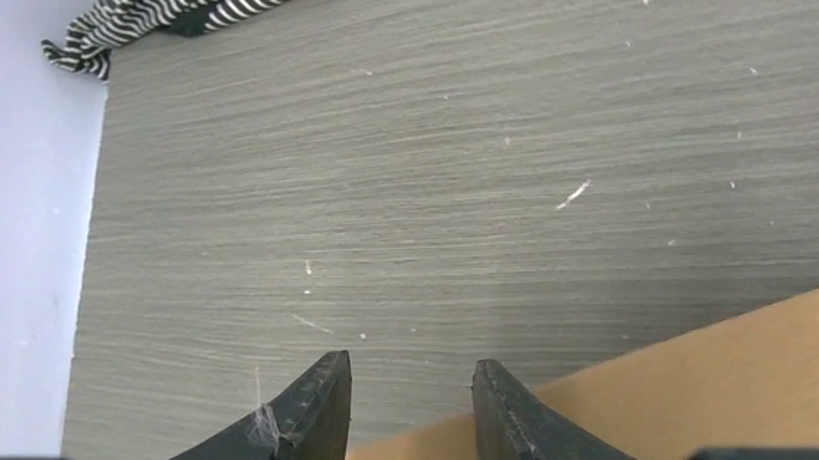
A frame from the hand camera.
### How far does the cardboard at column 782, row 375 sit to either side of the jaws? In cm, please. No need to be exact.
9 cm to the right.

